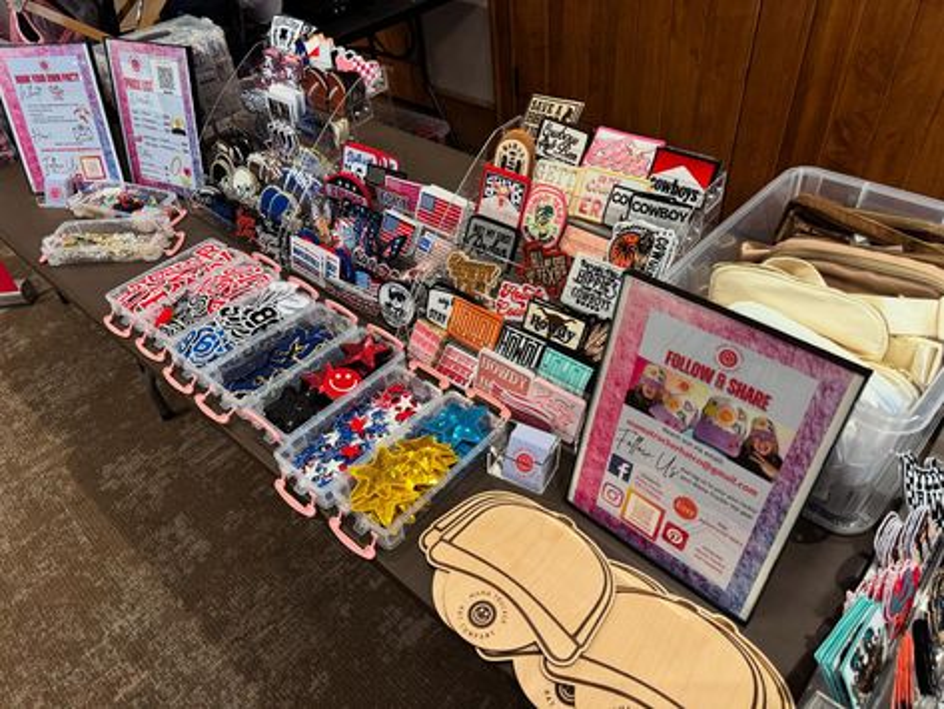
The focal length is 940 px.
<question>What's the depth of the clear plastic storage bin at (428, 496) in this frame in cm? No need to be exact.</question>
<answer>88</answer>
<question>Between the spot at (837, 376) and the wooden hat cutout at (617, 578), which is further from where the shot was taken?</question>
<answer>wooden hat cutout at (617, 578)</answer>
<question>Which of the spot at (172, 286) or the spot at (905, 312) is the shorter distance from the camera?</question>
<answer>spot at (905, 312)</answer>
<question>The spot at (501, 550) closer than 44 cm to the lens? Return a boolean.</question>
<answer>False</answer>
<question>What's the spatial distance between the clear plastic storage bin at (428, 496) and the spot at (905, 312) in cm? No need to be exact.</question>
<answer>46</answer>
